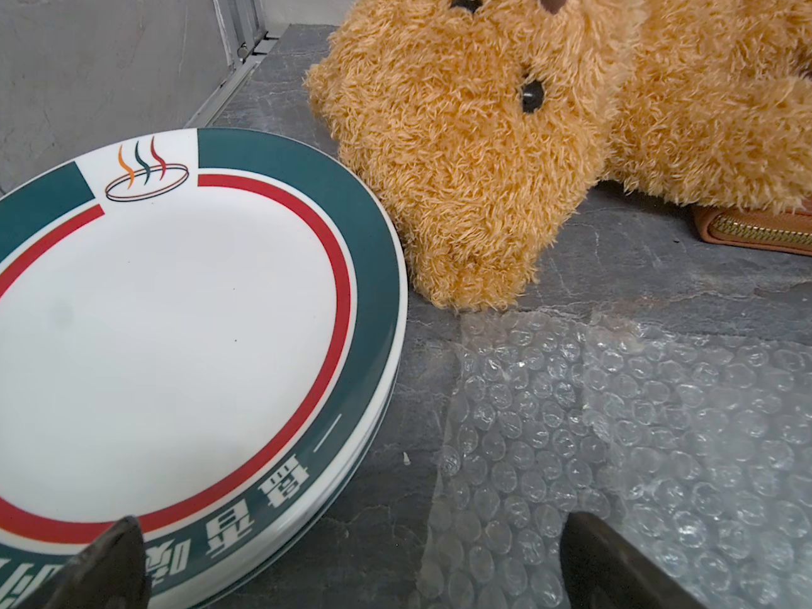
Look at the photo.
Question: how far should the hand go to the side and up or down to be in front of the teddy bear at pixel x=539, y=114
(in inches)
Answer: 2.7 in right, 3.2 in up

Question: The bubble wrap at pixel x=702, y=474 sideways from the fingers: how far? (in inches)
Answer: 4.7 in right

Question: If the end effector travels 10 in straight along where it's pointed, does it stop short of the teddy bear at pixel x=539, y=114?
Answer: no

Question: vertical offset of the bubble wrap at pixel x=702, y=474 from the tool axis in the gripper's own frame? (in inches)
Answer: 0.9 in down

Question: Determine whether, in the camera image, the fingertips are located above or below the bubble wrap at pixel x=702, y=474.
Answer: below

